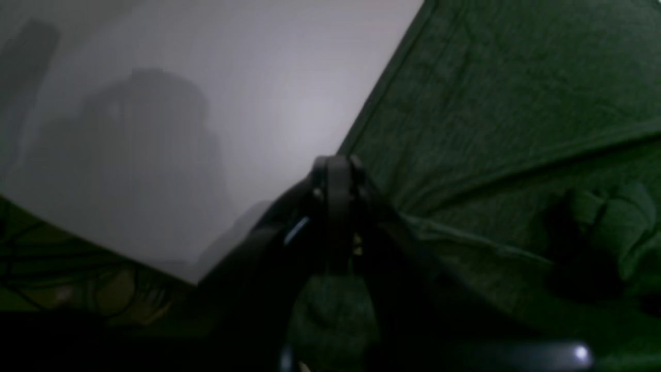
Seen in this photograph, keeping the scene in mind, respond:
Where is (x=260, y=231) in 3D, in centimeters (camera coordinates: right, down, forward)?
(-2.1, 1.2, 7.7)

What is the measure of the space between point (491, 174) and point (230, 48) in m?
0.202

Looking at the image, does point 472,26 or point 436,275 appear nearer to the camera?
point 436,275

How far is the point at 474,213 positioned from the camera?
183 millimetres

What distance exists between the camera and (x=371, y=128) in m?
0.191

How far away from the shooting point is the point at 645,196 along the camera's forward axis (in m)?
0.182

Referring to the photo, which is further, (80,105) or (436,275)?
(80,105)

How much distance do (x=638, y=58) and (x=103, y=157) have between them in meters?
0.388

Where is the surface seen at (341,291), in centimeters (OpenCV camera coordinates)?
(0.3, 6.3, 17.2)

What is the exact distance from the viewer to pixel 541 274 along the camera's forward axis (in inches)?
6.96

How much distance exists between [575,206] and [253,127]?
216 millimetres

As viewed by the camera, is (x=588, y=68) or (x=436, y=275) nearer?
(x=436, y=275)

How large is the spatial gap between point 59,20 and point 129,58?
70 mm

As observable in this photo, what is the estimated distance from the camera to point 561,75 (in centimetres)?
19.7

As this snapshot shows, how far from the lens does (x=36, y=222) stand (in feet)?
0.603

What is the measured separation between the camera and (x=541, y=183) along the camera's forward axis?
186mm

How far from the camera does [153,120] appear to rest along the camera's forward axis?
194 millimetres

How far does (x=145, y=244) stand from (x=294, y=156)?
0.112 m

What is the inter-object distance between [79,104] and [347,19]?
202 mm

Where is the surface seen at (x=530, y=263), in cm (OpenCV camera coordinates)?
(12.4, 4.7, 17.8)

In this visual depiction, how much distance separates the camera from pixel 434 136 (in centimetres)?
19.1
